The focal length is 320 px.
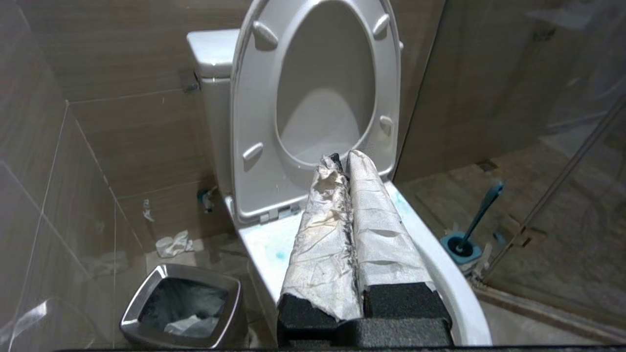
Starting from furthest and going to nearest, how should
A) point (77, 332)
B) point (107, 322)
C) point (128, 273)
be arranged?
point (128, 273)
point (107, 322)
point (77, 332)

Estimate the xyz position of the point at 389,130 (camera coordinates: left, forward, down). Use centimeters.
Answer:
(-17.8, 75.7, -11.3)

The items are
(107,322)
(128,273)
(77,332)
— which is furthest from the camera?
(128,273)

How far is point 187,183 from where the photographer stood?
3.408 feet

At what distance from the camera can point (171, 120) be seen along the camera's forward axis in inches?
34.77

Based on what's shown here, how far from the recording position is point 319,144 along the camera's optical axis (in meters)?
0.73

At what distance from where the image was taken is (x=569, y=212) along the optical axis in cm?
77.4

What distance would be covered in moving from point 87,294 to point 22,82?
39.1 cm

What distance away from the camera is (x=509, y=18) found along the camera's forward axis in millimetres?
769

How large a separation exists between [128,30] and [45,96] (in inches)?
8.60

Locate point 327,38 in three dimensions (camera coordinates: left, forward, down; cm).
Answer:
(-2.6, 58.2, -25.3)

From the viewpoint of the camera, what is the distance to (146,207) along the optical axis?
1.03m

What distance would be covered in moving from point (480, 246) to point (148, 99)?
1.04 m

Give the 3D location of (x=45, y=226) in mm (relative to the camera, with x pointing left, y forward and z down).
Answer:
(427, 510, 77)

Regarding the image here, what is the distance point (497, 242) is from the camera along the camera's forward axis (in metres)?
0.94

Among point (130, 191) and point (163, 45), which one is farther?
point (130, 191)

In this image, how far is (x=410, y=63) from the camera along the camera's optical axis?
39.67 inches

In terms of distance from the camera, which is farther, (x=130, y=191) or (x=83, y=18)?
(x=130, y=191)

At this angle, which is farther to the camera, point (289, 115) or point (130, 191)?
point (130, 191)

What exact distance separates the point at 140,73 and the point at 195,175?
35.9 cm

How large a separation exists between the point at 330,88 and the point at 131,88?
500 millimetres

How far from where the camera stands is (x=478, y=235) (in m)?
1.00

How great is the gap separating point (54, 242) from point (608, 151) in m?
1.06
